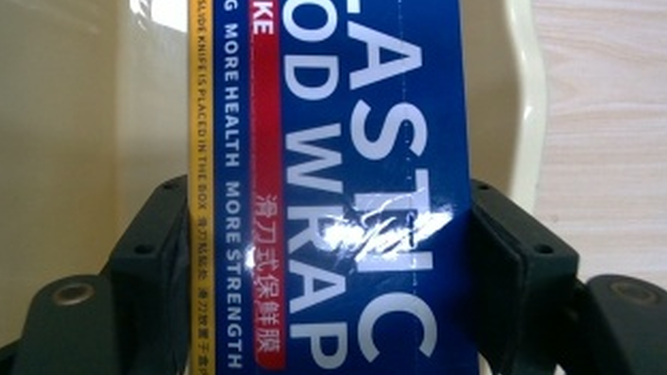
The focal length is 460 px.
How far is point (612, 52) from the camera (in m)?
0.298
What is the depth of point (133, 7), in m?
0.252
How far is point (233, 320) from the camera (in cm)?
8.6
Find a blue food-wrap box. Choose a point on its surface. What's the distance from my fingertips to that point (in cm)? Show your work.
Where the fingertips would meet: pixel (317, 205), depth ≈ 11.2 cm
Blue food-wrap box: pixel (333, 346), depth ≈ 8.6 cm
Forward = object depth - fingertip depth = 8.6 - 11.2 = -2.6 cm
Right of the fingertips ≈ 0.1 cm
Down from the fingertips ≈ 2.5 cm
Distance = √(forward² + right² + down²) = √((-2.6)² + 0.1² + 2.5²) = 3.6 cm
